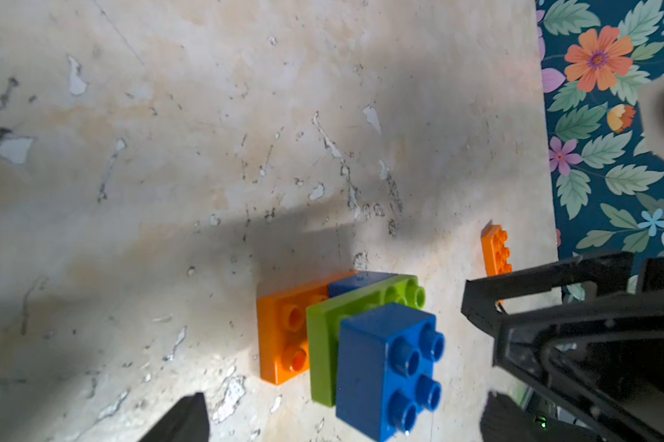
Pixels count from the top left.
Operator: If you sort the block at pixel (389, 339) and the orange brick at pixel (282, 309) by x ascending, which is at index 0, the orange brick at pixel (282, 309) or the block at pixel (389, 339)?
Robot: The orange brick.
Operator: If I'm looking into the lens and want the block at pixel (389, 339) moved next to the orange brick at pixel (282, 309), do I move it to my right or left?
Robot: Right.
